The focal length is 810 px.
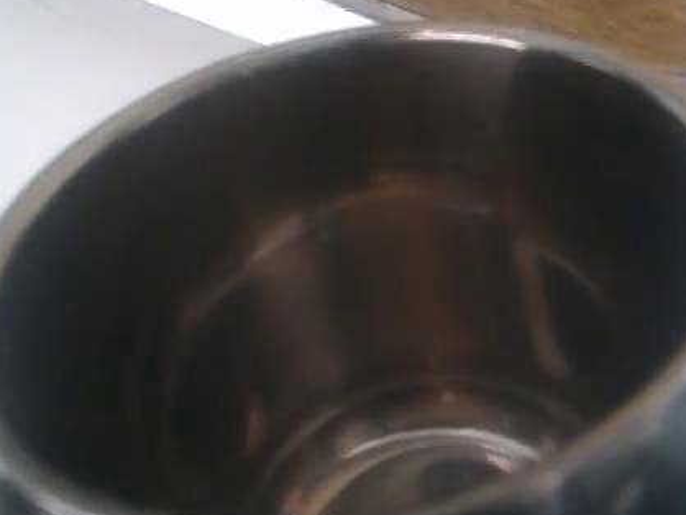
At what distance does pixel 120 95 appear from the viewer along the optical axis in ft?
1.55

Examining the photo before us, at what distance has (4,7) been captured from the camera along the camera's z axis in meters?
0.46

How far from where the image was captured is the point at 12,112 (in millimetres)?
464

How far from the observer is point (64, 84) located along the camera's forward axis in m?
0.47

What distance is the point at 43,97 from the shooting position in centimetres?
46.7

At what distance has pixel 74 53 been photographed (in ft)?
1.54

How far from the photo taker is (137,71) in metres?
0.47
